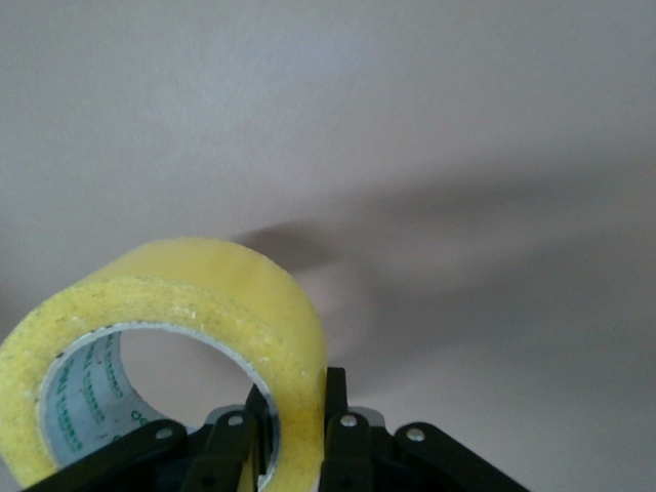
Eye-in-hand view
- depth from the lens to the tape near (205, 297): 4.6 inches.
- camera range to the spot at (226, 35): 8.5 inches.
